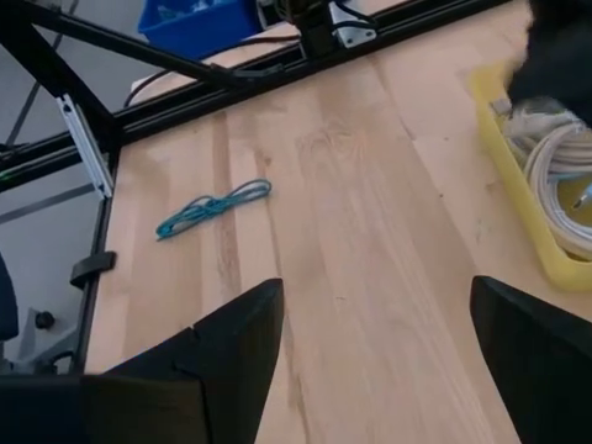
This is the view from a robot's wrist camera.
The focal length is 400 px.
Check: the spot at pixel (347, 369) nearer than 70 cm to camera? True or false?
True.

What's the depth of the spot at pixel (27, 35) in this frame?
55.0 cm.

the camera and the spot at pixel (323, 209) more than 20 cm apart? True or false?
True.

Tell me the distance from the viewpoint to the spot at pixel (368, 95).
56.7 cm.

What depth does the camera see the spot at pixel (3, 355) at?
110.5 cm.

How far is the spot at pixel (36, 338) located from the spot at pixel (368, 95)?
180.0 cm.

